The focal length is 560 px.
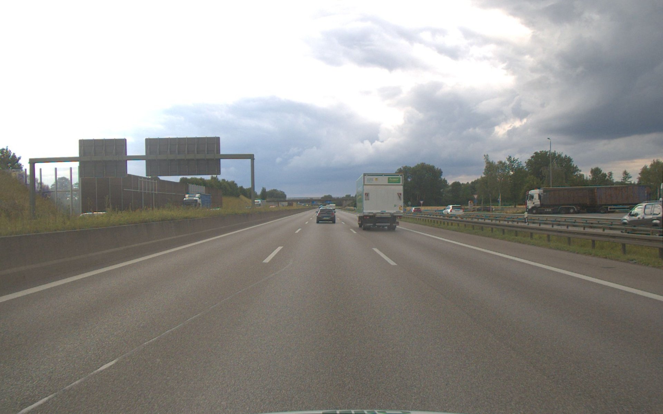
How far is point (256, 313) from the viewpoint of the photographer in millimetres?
7909

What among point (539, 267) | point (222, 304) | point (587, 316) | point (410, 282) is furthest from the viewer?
point (539, 267)

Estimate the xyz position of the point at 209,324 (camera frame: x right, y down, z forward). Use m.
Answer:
(-1.62, 1.47, 7.12)

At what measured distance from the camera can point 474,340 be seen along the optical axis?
642 centimetres

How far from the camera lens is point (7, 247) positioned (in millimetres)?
10602

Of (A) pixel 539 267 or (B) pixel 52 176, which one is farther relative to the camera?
(B) pixel 52 176

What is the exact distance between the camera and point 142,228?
1856cm

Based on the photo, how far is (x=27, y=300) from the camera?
8982mm

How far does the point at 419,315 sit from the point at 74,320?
4.65m

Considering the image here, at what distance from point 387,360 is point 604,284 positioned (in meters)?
7.21

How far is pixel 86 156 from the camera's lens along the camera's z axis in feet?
213

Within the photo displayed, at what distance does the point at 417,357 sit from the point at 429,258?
36.5 ft

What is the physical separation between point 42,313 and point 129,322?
164 cm

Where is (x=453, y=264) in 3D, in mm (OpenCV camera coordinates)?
(3075, 1534, 14653)

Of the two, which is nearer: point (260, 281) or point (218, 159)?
point (260, 281)

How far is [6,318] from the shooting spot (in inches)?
302

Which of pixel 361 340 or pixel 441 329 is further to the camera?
pixel 441 329

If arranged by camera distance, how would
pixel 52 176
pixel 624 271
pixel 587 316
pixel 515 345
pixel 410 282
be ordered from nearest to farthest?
pixel 515 345 < pixel 587 316 < pixel 410 282 < pixel 624 271 < pixel 52 176

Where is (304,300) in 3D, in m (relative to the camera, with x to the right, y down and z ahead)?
(-0.51, 1.48, 8.90)

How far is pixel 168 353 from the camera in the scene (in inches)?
228

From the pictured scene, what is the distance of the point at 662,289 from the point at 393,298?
5179mm

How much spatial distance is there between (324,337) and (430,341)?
121cm

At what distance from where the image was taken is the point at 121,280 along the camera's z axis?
11.4 meters
